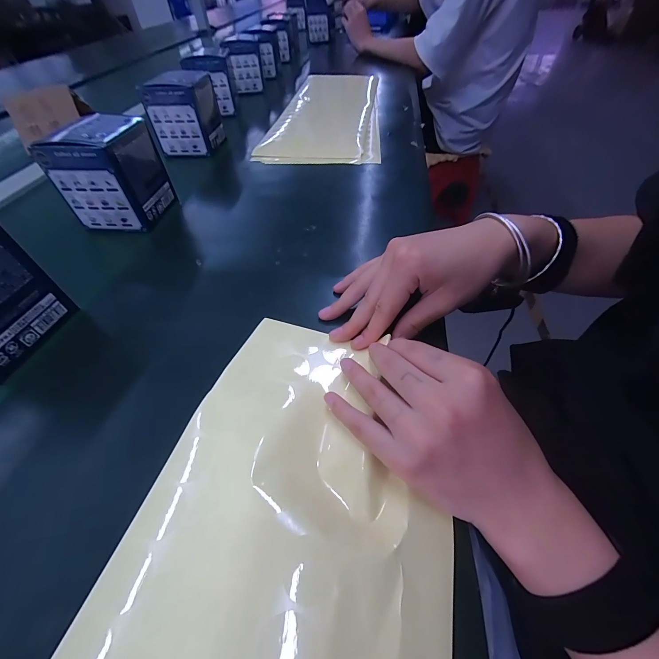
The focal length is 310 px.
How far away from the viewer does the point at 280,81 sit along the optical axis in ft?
2.65

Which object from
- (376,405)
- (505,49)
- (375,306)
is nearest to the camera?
(376,405)

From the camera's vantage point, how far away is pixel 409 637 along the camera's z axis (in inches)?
5.01

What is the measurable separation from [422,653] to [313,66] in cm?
144.5

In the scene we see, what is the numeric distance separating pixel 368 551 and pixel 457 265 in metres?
0.17

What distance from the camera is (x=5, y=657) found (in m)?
0.14

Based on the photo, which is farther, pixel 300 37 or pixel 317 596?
pixel 300 37

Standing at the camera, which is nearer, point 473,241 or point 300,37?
point 473,241

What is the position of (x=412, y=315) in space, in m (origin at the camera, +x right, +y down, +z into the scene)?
(0.061, -0.010, 0.227)

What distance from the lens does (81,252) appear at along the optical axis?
0.35 meters

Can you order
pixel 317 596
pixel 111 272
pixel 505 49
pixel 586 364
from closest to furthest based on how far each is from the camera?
pixel 317 596 → pixel 586 364 → pixel 111 272 → pixel 505 49

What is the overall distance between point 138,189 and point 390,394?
1.129 feet

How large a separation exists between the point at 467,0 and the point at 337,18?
540 mm

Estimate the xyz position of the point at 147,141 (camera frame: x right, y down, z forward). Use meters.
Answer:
(-0.202, -0.209, 0.341)

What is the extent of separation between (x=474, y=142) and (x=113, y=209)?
3.898 ft

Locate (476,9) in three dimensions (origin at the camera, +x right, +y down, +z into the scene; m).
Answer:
(0.372, -0.812, 0.778)

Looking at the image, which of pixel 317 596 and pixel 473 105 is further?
pixel 473 105

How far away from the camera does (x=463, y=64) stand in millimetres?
881

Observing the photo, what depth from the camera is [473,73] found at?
91.5 centimetres

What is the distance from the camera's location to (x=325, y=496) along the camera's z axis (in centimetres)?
16.4

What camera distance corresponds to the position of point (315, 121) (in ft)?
2.88

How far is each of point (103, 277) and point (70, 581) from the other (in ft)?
0.88

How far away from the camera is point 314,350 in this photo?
237mm
